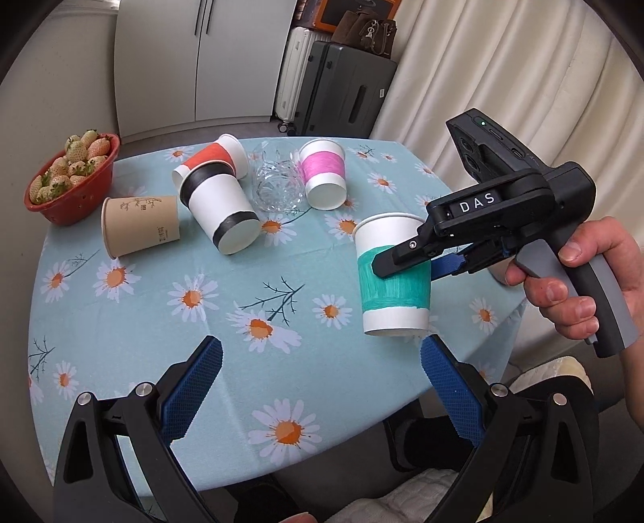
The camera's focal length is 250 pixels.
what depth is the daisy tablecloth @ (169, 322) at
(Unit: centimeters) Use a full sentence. The range from the camera to the daisy tablecloth @ (169, 322) is 20.2 cm.
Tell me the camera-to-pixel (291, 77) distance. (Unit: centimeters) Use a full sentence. Pixel (291, 77) sits 111.6 cm from the camera.
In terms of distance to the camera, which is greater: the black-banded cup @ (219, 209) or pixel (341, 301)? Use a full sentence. Between the black-banded cup @ (219, 209) and pixel (341, 301), the one lying at greater depth is pixel (341, 301).
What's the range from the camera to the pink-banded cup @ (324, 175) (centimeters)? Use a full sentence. From the lens, the pink-banded cup @ (324, 175) is about 30.7 cm away.
